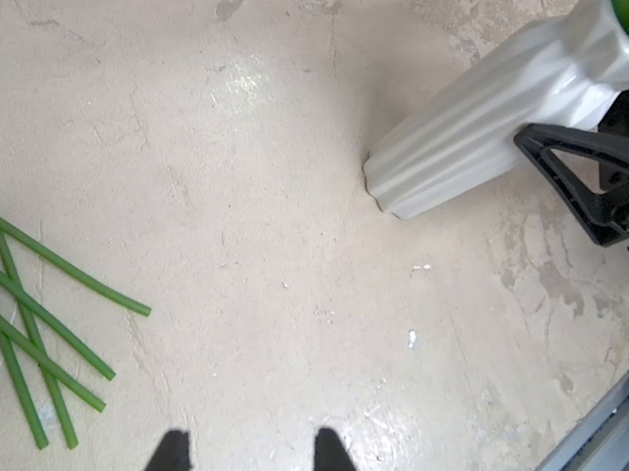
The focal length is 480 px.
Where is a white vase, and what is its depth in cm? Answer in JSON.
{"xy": [558, 71], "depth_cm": 22.1}
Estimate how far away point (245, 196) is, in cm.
32.3
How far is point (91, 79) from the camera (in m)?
0.314
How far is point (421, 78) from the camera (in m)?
0.421
